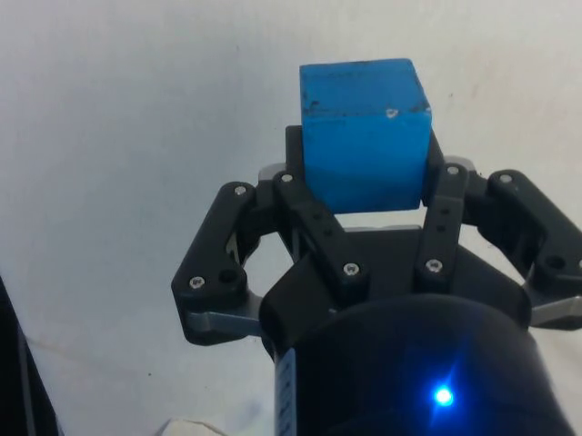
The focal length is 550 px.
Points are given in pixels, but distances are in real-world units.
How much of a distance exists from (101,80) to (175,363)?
0.328 metres

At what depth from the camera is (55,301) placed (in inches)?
21.53

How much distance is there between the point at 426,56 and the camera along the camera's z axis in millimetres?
398

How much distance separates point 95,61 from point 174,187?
0.381 ft

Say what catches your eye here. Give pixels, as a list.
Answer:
- blue cube [365,132]

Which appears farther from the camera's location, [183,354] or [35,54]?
[183,354]

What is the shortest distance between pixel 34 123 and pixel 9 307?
219 mm

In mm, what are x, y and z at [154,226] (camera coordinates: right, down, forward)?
(-123, -1, 491)

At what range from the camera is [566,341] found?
0.593 meters

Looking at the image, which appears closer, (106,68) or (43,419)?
(106,68)

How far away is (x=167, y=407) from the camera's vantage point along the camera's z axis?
65.9 centimetres

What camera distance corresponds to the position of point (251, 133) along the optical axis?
0.435m

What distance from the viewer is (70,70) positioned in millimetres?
402

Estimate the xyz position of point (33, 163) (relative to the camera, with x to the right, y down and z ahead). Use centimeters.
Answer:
(-20.9, -5.2, 44.9)

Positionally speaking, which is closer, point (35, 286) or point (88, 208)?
point (88, 208)

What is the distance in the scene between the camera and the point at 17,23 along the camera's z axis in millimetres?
380

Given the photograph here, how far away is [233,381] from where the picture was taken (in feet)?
2.069
